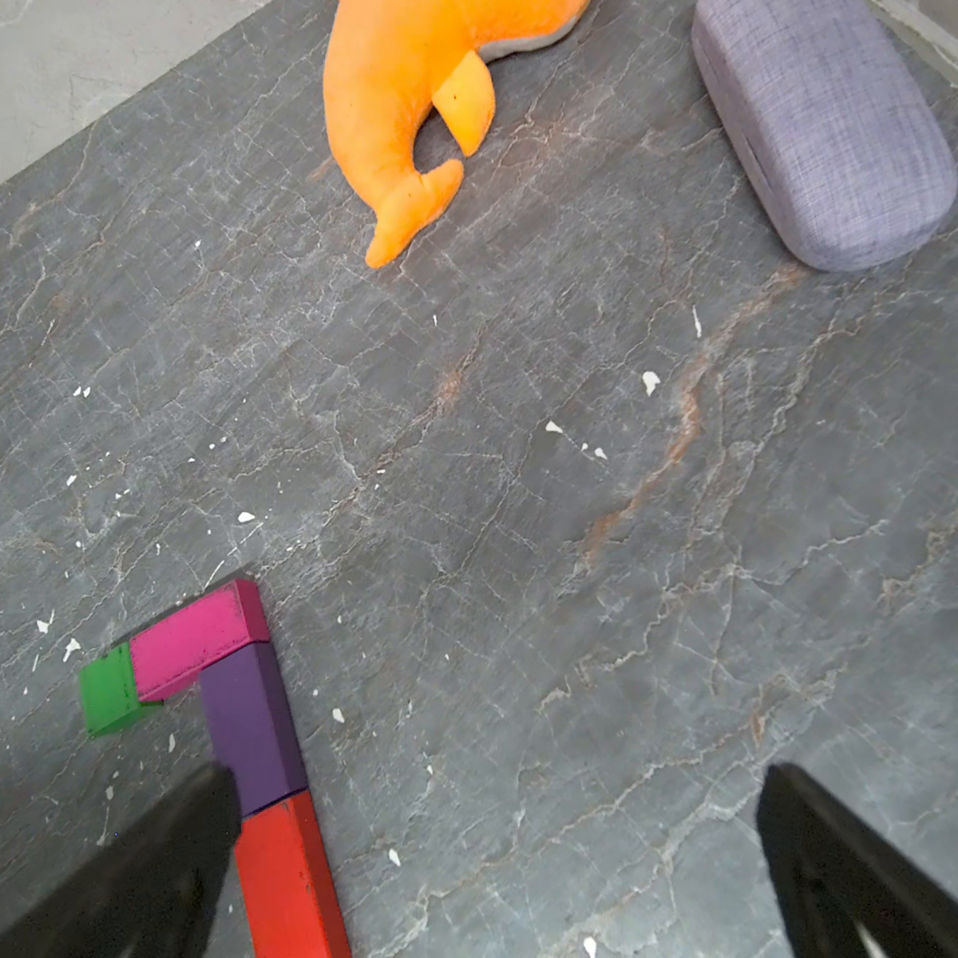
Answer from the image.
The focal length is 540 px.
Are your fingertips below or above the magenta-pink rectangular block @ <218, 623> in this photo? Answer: Below.
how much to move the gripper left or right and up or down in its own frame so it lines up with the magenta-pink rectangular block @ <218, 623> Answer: Left 13.2 cm, then down 7.4 cm.
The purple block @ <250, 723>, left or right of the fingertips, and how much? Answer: Left 11.0 cm.
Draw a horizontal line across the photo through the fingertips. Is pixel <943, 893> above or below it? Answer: Below.
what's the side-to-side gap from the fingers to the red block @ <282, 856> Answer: Left 8.9 cm.
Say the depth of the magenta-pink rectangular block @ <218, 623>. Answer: 24.2 cm.
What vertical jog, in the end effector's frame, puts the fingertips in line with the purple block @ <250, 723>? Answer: Down 9.9 cm.
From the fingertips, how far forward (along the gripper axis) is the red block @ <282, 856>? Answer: 6.3 cm.
